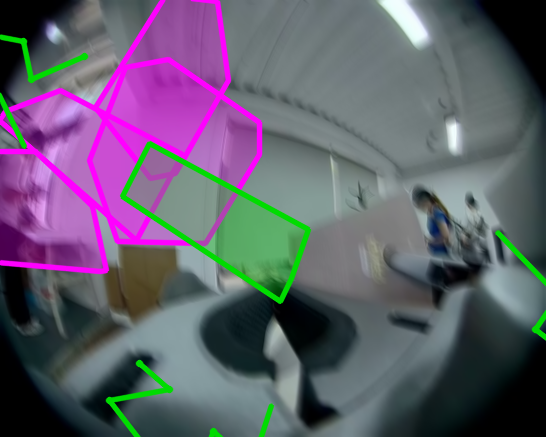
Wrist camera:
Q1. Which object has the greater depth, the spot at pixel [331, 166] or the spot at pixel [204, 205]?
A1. The spot at pixel [331, 166] sits farther back.

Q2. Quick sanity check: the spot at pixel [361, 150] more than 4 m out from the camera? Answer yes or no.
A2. no

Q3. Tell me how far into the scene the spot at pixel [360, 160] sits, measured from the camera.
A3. I'd estimate 2.15 m.

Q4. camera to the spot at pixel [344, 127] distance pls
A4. Roughly 1.79 m from the viewpoint.

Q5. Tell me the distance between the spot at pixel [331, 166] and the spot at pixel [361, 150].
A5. Roughly 0.88 m.

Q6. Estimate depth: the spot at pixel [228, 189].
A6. Its depth is about 1.37 m.

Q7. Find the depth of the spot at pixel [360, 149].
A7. Around 2.02 m.

